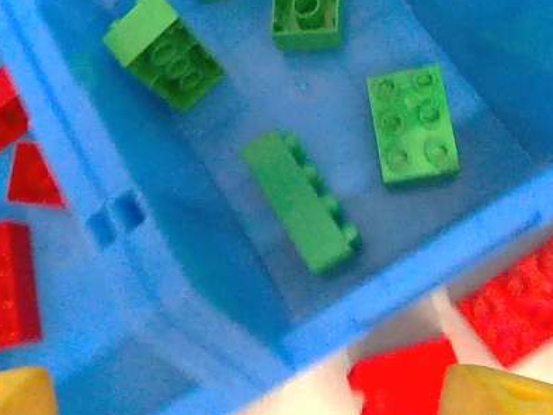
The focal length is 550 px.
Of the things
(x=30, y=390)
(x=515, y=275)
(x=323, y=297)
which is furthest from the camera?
(x=323, y=297)

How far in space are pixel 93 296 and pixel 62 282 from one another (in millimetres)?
20

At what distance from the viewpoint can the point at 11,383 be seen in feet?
0.264

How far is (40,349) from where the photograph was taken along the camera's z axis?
0.282 metres

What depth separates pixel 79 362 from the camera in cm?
27.7

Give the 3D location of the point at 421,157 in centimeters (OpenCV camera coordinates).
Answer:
(6.1, -2.1, 23.5)

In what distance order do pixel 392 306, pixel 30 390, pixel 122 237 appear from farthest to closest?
pixel 392 306 > pixel 122 237 > pixel 30 390

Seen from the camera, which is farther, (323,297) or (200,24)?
(200,24)

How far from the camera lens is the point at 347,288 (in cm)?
25.3

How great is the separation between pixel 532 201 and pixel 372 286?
0.062 metres

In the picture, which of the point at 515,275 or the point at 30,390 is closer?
the point at 30,390

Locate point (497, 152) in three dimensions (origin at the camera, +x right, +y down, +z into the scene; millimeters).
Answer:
(97, -25, 248)

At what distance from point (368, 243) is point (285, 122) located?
7.1 cm

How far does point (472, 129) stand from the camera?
0.828 ft

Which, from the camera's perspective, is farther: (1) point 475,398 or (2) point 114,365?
(2) point 114,365

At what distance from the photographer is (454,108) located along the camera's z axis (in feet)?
0.838

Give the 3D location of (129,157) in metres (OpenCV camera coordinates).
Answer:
(-0.048, -0.016, 0.177)

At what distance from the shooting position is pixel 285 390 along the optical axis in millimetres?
255

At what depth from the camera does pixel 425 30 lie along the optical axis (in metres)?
0.264

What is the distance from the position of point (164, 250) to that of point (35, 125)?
64 mm

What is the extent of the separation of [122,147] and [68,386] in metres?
0.160

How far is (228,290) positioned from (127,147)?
0.192 ft

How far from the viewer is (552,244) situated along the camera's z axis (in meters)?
0.224
